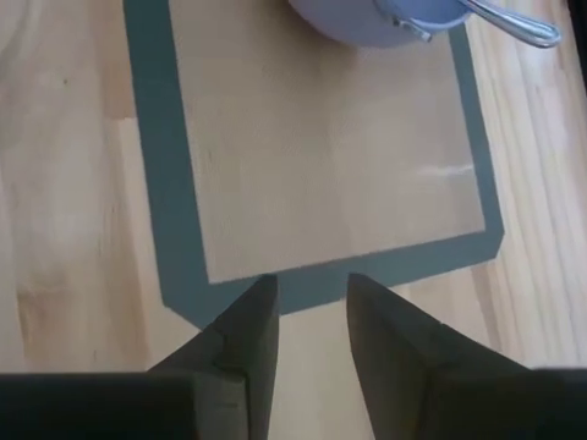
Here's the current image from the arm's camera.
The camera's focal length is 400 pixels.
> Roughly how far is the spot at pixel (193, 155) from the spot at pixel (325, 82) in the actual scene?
0.111 m.
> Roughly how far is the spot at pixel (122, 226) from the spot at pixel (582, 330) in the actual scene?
0.435 m.
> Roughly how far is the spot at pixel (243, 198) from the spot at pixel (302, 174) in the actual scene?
0.045 m.
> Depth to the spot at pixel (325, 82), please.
0.270 m.
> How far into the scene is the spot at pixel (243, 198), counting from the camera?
0.227 m.
